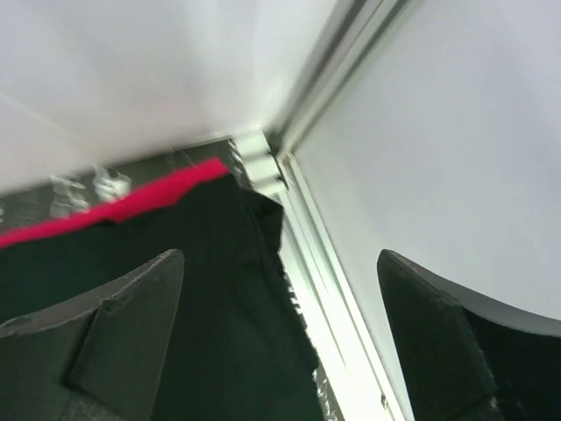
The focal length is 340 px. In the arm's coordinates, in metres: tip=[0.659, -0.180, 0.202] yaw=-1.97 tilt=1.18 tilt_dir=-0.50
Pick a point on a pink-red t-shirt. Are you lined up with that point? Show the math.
Pink-red t-shirt: at (131, 203)
Spot straight below the gripper: (241, 285)
Gap right in the picture ≈ -0.092 m
Gap up in the picture ≈ 0.069 m
Picture right, in the arm's axes = (cos(yaw), sin(yaw)) = (cos(-1.97), sin(-1.97)) = (-0.389, -0.921)
Picture up, in the arm's axes = (-sin(yaw), cos(yaw)) = (0.921, -0.389)
Move = gap right * picture right + gap up * picture up = -0.092 * (-0.389, -0.921) + 0.069 * (0.921, -0.389) = (0.099, 0.058) m
New position = tip + move = (0.659, -0.180) + (0.099, 0.058) = (0.758, -0.122) m
Distance to move = sqrt(0.099^2 + 0.058^2) = 0.115 m
Lined up (within 0.02 m)? 0.115 >= 0.02, so no
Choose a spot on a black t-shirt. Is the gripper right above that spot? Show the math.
Black t-shirt: at (219, 289)
Spot straight below the gripper: (241, 285)
Gap right in the picture ≈ -0.016 m
Gap up in the picture ≈ -0.003 m
Picture right, in the arm's axes = (cos(yaw), sin(yaw)) = (cos(-1.97), sin(-1.97)) = (-0.389, -0.921)
Picture up, in the arm's axes = (-sin(yaw), cos(yaw)) = (0.921, -0.389)
Move = gap right * picture right + gap up * picture up = -0.016 * (-0.389, -0.921) + (-0.003) * (0.921, -0.389) = (0.003, 0.016) m
New position = tip + move = (0.659, -0.180) + (0.003, 0.016) = (0.662, -0.164) m
Distance to move = sqrt(0.003^2 + 0.016^2) = 0.016 m
Lined up (within 0.02 m)? 0.016 < 0.02, so yes
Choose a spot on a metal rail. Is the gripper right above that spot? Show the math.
Metal rail: at (301, 263)
Spot straight below the gripper: (241, 285)
Gap right in the picture ≈ 0.071 m
Gap up in the picture ≈ 0.031 m
Picture right, in the arm's axes = (cos(yaw), sin(yaw)) = (cos(-1.97), sin(-1.97)) = (-0.389, -0.921)
Picture up, in the arm's axes = (-sin(yaw), cos(yaw)) = (0.921, -0.389)
Move = gap right * picture right + gap up * picture up = 0.071 * (-0.389, -0.921) + 0.031 * (0.921, -0.389) = (0.001, -0.077) m
New position = tip + move = (0.659, -0.180) + (0.001, -0.077) = (0.660, -0.257) m
Distance to move = sqrt(0.001^2 + (-0.077)^2) = 0.077 m
Lined up (within 0.02 m)? 0.077 >= 0.02, so no
